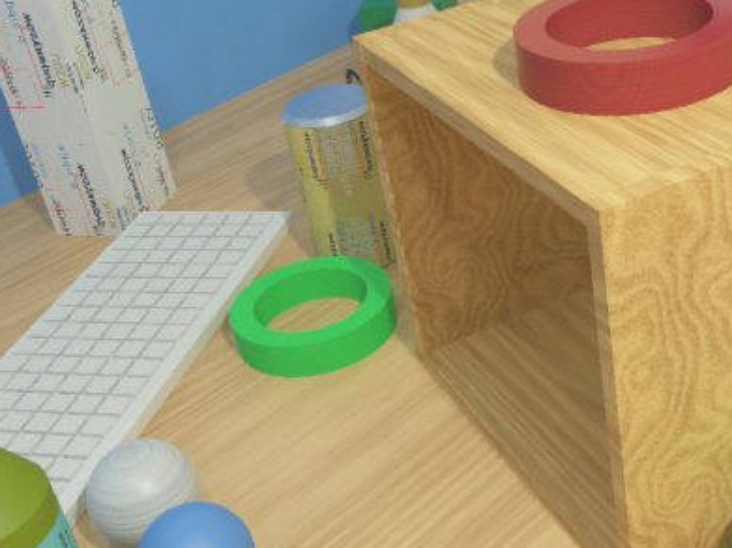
What distance separates the keyboard located at column 34, row 412 from pixel column 453, row 191? ~0.290 m.
What distance separates pixel column 491, row 167 from pixel column 4, row 468? ~0.315 m.
What distance separates pixel column 504, row 528 from pixel column 648, row 416? ~0.146 m.
What distance separates pixel column 377, row 36 from pixel column 173, row 88? ~0.546 m.
distance camera pixel column 491, row 167 ~0.680 m.
How far does the keyboard located at column 34, row 412 lie from the point of view of this shot? ~0.739 m.
Is pixel column 4, row 468 in excess of 0.3 m from the lens? Reply YES or NO. YES.
